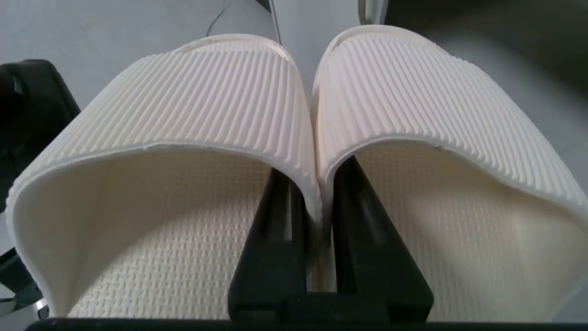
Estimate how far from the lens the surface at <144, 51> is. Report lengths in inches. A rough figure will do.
49
